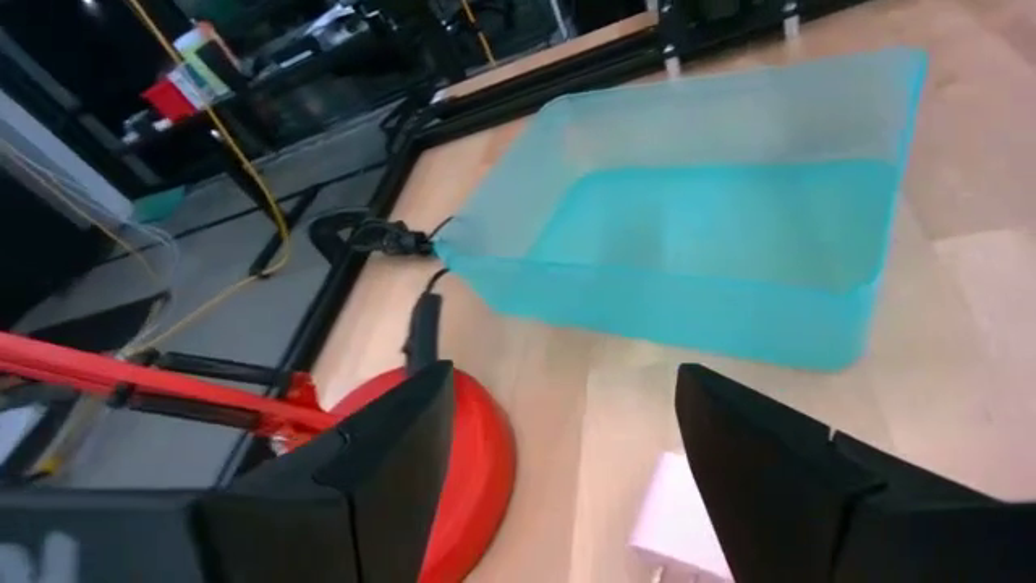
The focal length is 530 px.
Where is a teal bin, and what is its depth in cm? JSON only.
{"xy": [674, 219], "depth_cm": 37.0}
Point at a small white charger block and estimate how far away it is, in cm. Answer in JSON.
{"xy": [674, 541], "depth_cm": 20.4}
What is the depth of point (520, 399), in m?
0.316
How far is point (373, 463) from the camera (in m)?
0.063
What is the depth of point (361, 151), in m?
3.143
